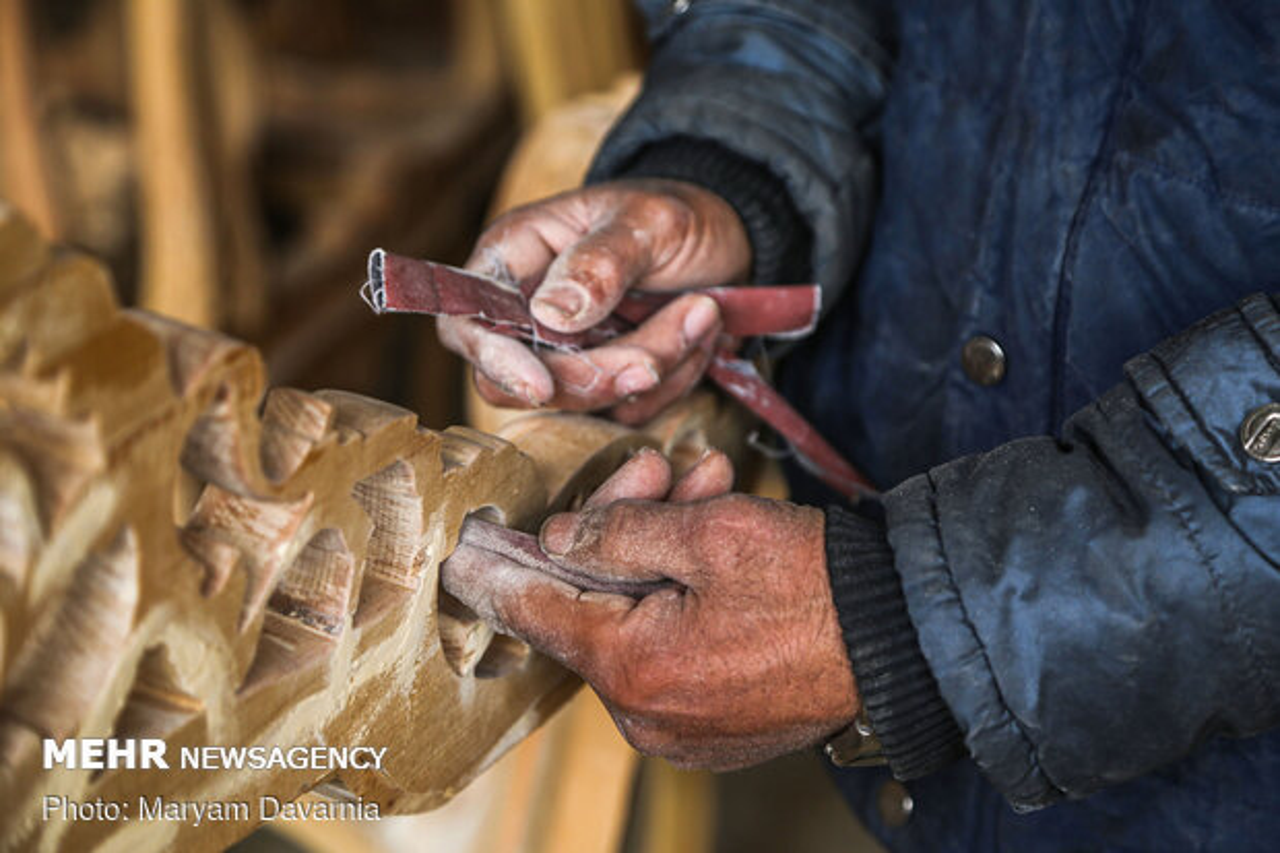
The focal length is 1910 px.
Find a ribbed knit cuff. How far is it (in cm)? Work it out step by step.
Position in the image: (886, 649)
Edge pixels: (837, 507), (928, 773)
Span in the image = √((928 − 837)² + (773 − 507)²) = 281 px
True span ≈ 9.8 cm
Depth = focal length × true span ÷ span in the image = 1910 × 9.8 ÷ 281 = 66.6 cm
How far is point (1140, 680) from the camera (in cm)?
64.8
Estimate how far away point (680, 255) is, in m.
0.82
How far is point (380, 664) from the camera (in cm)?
67.0
